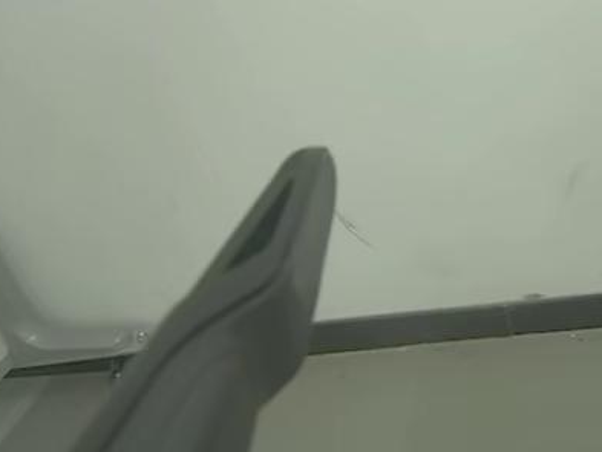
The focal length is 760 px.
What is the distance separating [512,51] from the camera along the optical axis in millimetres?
720

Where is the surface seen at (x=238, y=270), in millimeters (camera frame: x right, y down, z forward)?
(-7, 5, 90)

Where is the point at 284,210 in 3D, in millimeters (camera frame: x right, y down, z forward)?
(-2, -2, 99)

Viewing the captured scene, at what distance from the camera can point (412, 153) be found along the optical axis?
81.6 centimetres

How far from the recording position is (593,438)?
2.405 ft

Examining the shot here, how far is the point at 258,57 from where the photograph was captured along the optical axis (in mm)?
815

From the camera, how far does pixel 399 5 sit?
2.408 feet

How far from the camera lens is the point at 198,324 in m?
0.08

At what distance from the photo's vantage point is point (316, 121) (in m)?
0.83

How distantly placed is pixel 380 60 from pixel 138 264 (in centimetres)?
42.6

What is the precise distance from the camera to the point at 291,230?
9.5 centimetres

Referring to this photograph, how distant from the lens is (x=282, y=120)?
84.6 cm

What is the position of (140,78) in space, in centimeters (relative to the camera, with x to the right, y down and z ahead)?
(-17.4, -16.3, 87.4)
